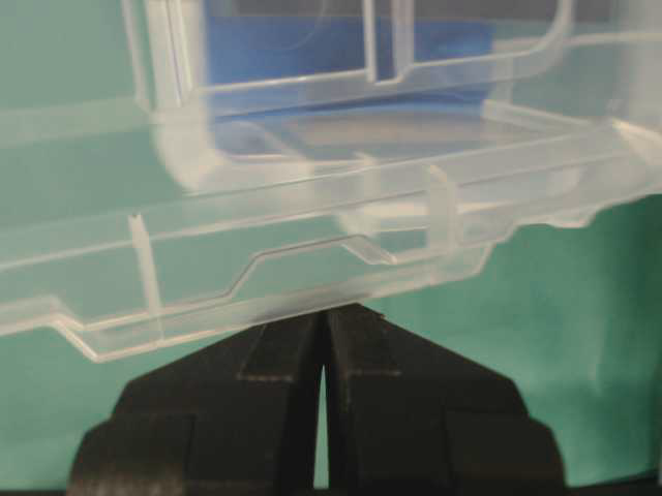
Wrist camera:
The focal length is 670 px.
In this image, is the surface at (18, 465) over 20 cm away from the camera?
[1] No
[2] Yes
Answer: [2] Yes
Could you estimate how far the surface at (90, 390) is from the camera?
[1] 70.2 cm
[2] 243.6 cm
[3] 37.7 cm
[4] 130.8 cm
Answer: [3] 37.7 cm
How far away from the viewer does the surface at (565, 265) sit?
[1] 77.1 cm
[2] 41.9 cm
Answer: [2] 41.9 cm
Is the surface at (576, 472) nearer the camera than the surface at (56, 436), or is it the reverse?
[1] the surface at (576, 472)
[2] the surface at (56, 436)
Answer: [2] the surface at (56, 436)
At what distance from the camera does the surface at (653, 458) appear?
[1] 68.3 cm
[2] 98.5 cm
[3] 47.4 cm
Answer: [3] 47.4 cm
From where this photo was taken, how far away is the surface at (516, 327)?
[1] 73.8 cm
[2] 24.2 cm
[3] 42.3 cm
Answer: [3] 42.3 cm
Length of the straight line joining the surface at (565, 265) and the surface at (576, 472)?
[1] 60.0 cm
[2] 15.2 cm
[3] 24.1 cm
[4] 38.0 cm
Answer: [2] 15.2 cm
